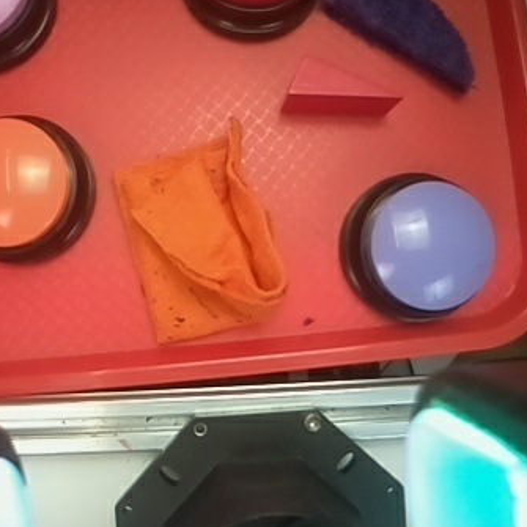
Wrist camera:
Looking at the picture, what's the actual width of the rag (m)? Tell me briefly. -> Around 0.079 meters, I'd say.
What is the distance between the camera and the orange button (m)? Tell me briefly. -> Roughly 0.276 meters.
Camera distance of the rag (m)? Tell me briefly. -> It's 0.281 meters away.
